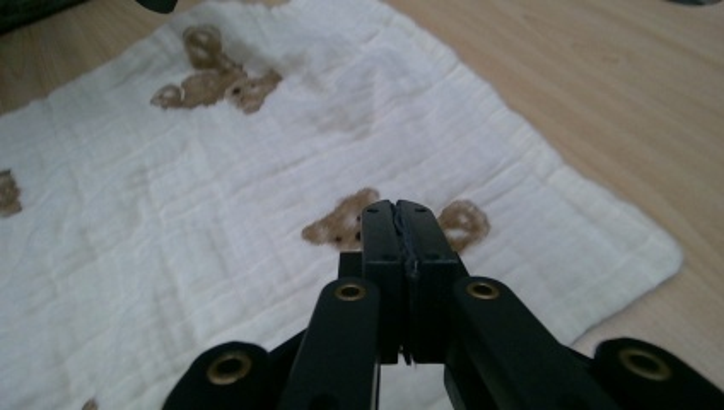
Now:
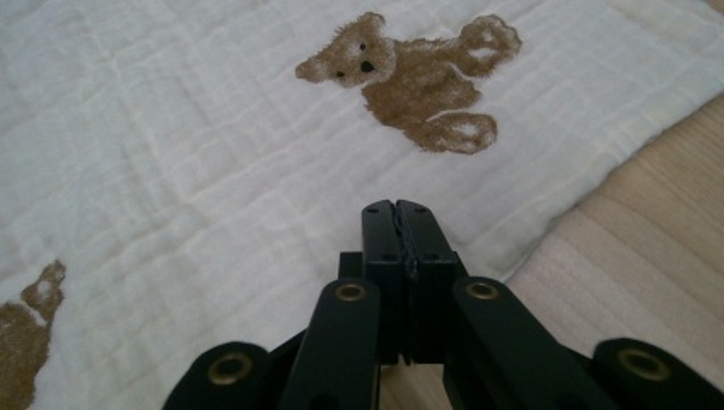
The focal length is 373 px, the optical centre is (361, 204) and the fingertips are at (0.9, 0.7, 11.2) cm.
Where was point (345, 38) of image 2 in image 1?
[345, 208]
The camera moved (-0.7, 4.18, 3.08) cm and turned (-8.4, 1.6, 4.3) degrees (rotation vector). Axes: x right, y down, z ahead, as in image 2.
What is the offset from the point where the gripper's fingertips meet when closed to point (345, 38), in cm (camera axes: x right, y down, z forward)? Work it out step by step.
In image 1: (345, 208)
Lens distortion: small
Without the rotation = (345, 208) rotated by (8.4, -1.6, -4.3) degrees = (333, 155)
Parallax in y = 155 - 38 = 117 px
Pixels from centre = 155 - 204 = -49 px
Depth = (focal length * move down - pixels from centre * move ahead) / parallax = (373 * 4.18 - (-49) * 3.08) / 117 = (1559.14 - (-150.92)) / 117 = 1710.06 / 117 = 14.6 cm
Right of the camera = (x - centre x) * depth / focal length = (345 - 361) * 14.6 / 373 = -0.6 cm
Down from the camera = (y - centre y) * depth / focal length = (38 - 204) * 14.6 / 373 = -6.5 cm
Offset = (right, down, depth) - fingertips = (-0.6, -6.5, 14.6) - (0.9, 0.7, 11.2) = (-1.5, -7.2, 3.4) cm
Would closing now pinch that exact spot? no
